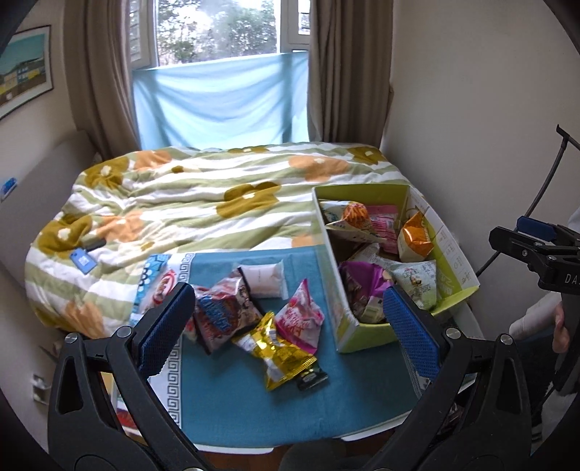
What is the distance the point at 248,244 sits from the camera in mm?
710

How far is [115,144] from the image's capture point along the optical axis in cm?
107.7

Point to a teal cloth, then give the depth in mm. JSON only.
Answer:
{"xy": [253, 405], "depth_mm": 245}

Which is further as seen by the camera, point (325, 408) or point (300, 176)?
point (300, 176)

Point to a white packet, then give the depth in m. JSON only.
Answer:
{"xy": [262, 280], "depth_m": 0.391}

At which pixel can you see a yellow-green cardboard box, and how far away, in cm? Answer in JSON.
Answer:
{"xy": [362, 337], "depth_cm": 25.4}

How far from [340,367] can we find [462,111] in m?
1.04

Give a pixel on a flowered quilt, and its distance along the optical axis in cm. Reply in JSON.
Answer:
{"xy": [203, 202], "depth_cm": 90.0}

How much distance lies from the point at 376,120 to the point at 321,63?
1.827 ft

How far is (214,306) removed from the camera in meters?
0.31

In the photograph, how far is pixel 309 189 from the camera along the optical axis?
37.29 inches

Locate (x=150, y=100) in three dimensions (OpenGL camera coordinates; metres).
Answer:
(-0.945, 0.819, -1.133)

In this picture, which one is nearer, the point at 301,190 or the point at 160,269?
the point at 160,269

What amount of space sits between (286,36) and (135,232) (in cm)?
140.1

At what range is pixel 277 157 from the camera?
1097 millimetres

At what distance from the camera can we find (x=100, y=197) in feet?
2.66

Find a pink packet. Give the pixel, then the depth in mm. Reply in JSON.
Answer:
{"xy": [298, 319], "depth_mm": 324}

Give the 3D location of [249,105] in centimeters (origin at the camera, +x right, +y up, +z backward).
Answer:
(-26.6, 76.6, -131.3)

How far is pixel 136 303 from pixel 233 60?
140.4 centimetres

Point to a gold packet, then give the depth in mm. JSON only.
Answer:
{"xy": [279, 353], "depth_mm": 276}

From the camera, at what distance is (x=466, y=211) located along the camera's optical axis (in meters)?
0.75

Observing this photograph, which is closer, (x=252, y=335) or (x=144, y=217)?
(x=252, y=335)

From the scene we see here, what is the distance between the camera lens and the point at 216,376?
27.8 centimetres
